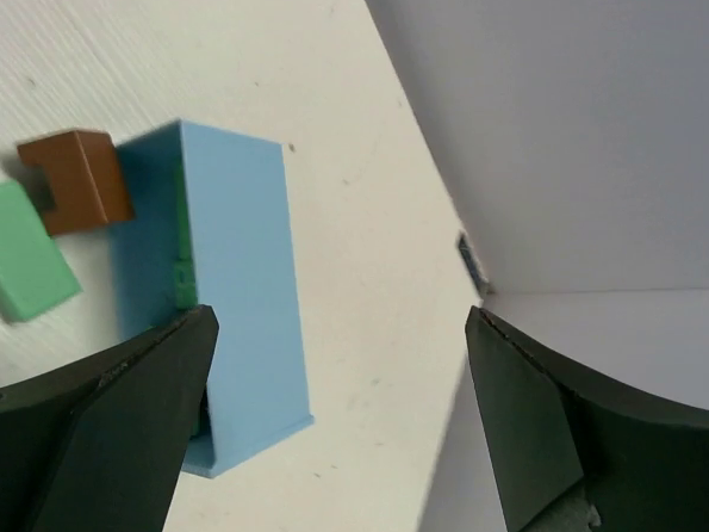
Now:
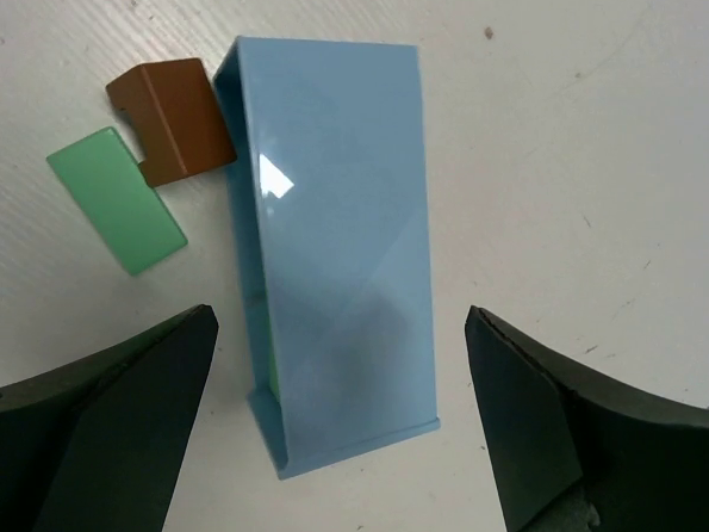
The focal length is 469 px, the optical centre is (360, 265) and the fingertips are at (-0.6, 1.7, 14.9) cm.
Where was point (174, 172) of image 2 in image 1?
[91, 221]
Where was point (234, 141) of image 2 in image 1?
[133, 203]
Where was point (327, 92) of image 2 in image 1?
[233, 167]
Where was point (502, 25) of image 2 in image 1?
[299, 142]
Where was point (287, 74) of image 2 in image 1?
[210, 150]
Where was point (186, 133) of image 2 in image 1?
[104, 189]
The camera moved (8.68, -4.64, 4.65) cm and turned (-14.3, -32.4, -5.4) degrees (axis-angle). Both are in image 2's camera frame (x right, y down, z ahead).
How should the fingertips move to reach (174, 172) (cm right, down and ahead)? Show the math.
Match in image 1: (91, 221)
Lens distortion: small
Corrected for the turn = (91, 221) rotated by (14.3, 32.4, 5.4) degrees = (386, 98)
Shift in x = 386 - 174 = 212 px
Pixels from centre = 386 - 360 = 26 px
Depth = (focal length × move right - pixels from centre × move ahead) / shift = (469 × 8.68 - 26 × 4.65) / 212 = (4070.92 - 120.9) / 212 = 3950.02 / 212 = 18.6 cm
Right of the camera = (x - centre x) × depth / focal length = (174 - 360) × 18.6 / 469 = -7.4 cm
Down from the camera = (y - centre y) × depth / focal length = (172 - 265) × 18.6 / 469 = -3.7 cm
From the fingertips = (right, down, depth) - fingertips = (-7.4, -3.7, 18.6) - (-0.6, 1.7, 14.9) = (-6.8, -5.4, 3.7) cm
Between the fingers? no
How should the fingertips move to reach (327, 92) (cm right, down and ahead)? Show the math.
Match in image 1: (233, 167)
Lens distortion: small
Corrected for the turn = (233, 167) rotated by (14.3, 32.4, 5.4) degrees = (525, 30)
Shift in x = 525 - 327 = 198 px
Pixels from centre = 525 - 360 = 165 px
Depth = (focal length × move right - pixels from centre × move ahead) / shift = (469 × 8.68 - 165 × 4.65) / 198 = (4070.92 - 767.25) / 198 = 3303.67 / 198 = 16.7 cm
Right of the camera = (x - centre x) × depth / focal length = (327 - 360) × 16.7 / 469 = -1.2 cm
Down from the camera = (y - centre y) × depth / focal length = (92 - 265) × 16.7 / 469 = -6.2 cm
From the fingertips = (right, down, depth) - fingertips = (-1.2, -6.2, 16.7) - (-0.6, 1.7, 14.9) = (-0.6, -7.9, 1.8) cm
Between the fingers? no
